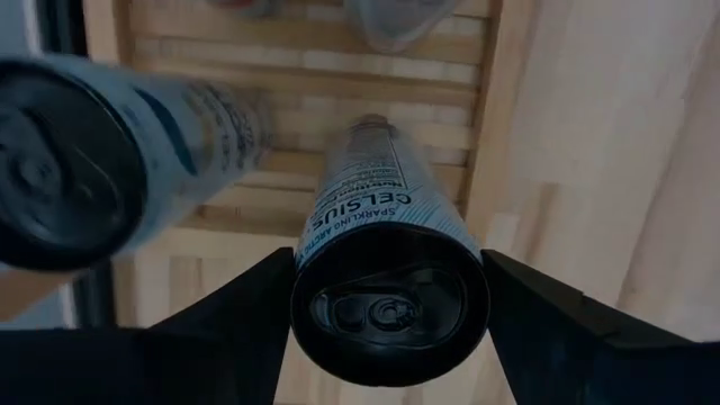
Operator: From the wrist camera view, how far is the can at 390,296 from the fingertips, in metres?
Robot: 0.015 metres
